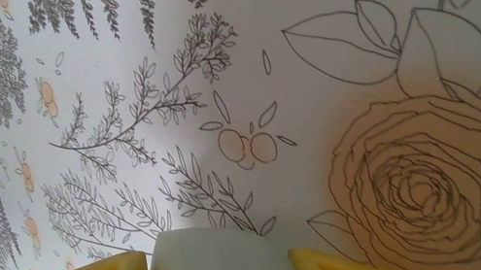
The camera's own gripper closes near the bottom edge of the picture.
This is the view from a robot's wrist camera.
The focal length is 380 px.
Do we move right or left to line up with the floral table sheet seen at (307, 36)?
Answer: The floral table sheet seen at (307, 36)? right.
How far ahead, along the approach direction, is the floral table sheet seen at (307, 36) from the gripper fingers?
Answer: I'd say 0.6 in.
